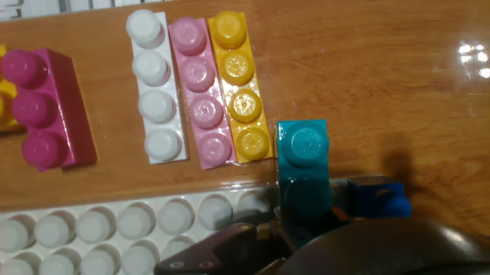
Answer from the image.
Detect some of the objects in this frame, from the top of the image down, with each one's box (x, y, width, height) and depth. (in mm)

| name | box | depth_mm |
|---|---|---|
| white toy block | [126, 10, 62, 154] | 272 |
| yellow toy block | [208, 11, 65, 152] | 274 |
| light pink toy block | [169, 18, 68, 152] | 273 |
| yellow toy block | [0, 45, 24, 87] | 268 |
| light pink toy block | [1, 48, 96, 124] | 260 |
| blue toy block | [348, 176, 64, 42] | 240 |
| white studded baseplate | [0, 186, 277, 89] | 284 |

